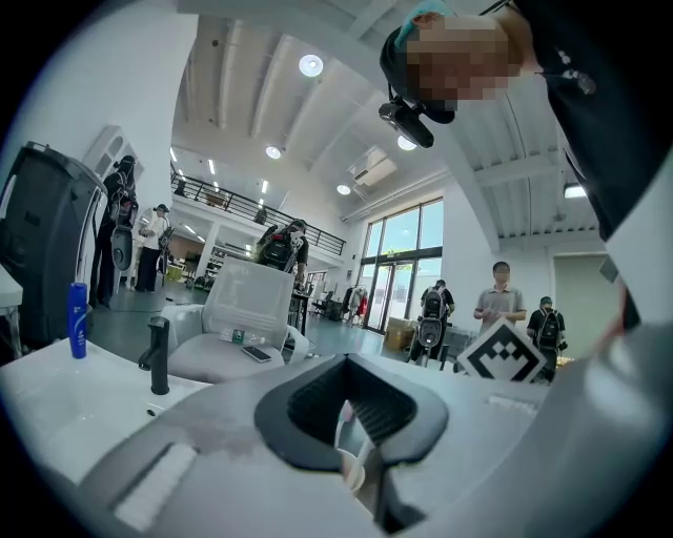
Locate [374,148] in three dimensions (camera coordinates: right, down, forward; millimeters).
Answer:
(946, -3520, 3776)

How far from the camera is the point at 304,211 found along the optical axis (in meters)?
6.029

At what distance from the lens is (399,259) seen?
462.8 cm

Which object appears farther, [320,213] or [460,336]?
[320,213]

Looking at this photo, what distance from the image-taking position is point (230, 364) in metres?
0.472

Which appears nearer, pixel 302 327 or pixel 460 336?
pixel 302 327

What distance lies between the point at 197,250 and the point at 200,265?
1536 mm

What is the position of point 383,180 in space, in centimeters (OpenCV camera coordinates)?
(146.5, -324.5, 500.7)

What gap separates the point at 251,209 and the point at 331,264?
3.769m

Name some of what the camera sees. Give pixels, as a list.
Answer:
- cup (353,470)
- black tap (159,355)
- blue bottle (78,318)

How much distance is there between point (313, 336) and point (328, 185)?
19.375ft

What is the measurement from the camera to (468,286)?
103.51 inches

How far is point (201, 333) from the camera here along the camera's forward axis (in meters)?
0.630

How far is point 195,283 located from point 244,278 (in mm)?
5458

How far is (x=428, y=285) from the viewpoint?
3.690 meters

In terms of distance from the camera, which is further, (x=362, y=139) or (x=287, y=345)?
(x=362, y=139)

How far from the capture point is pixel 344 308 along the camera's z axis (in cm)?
546.8

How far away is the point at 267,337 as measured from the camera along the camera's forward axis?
2.541 feet
